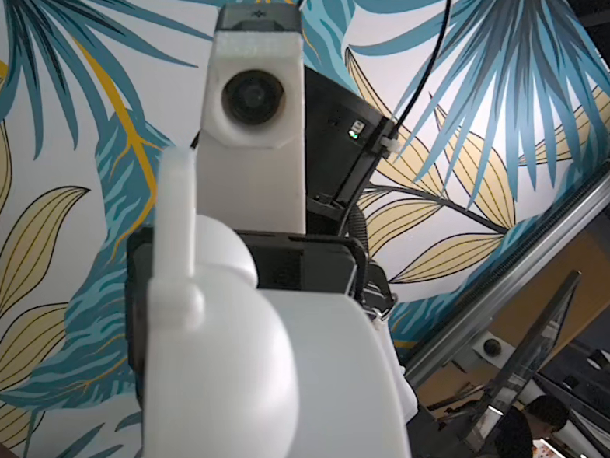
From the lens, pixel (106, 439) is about 75cm away.
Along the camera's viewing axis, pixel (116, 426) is 75cm out.
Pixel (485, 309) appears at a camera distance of 85cm.
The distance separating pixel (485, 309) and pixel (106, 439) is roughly 60cm.
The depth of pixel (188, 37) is 67cm.
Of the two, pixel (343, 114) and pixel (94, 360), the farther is pixel (94, 360).
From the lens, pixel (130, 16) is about 65cm away.
